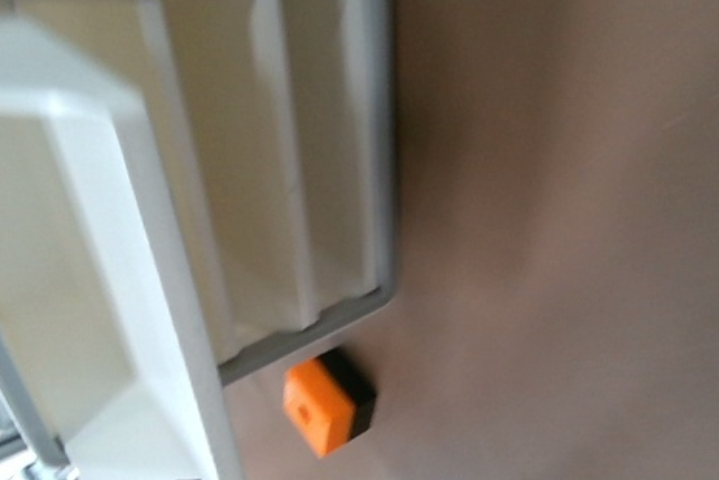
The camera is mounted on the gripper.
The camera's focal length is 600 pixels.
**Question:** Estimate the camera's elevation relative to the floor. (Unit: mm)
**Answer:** 277 millimetres

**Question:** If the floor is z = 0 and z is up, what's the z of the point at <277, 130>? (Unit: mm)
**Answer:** 95 millimetres

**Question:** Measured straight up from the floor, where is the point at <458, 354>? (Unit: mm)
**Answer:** 0 millimetres

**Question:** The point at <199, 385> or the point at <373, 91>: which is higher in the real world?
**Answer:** the point at <199, 385>

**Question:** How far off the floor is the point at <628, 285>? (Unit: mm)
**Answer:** 0 millimetres

